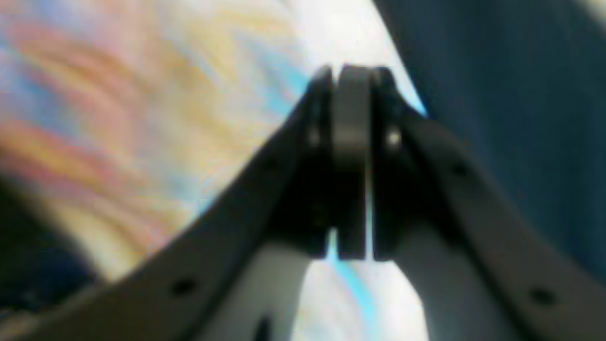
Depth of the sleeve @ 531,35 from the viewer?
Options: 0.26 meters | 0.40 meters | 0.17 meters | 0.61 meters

0.17 meters

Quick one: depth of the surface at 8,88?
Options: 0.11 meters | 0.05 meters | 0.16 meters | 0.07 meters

0.16 meters

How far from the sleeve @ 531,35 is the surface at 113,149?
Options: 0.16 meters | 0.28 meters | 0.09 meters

0.16 meters

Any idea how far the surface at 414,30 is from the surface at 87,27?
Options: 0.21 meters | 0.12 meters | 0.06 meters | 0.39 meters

0.12 meters

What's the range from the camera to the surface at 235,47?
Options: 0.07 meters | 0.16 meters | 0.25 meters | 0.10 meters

0.16 meters

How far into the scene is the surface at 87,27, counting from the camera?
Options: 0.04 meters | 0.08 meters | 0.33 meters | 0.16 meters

0.16 meters

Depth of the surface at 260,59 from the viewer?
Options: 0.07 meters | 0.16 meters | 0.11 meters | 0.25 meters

0.16 meters

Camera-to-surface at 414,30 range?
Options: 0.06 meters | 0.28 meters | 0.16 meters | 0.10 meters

0.16 meters

